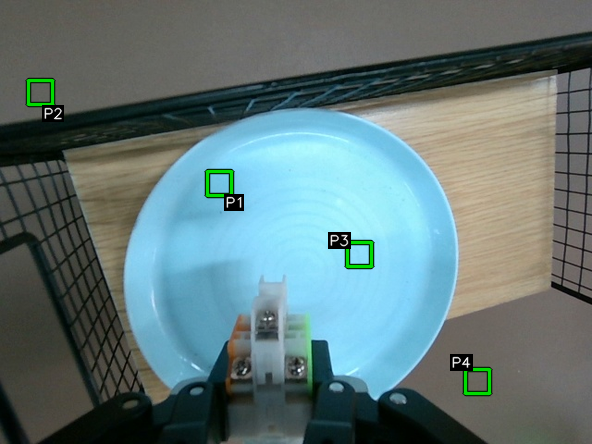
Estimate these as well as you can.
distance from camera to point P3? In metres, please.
Roughly 0.219m from the viewpoint.
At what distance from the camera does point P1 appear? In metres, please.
Depth: 0.187m.
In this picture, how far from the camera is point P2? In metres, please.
Somewhere near 0.302m.
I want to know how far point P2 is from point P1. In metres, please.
Straight line: 0.231m.
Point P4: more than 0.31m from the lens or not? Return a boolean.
True
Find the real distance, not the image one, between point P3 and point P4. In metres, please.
It comes to 0.399m.
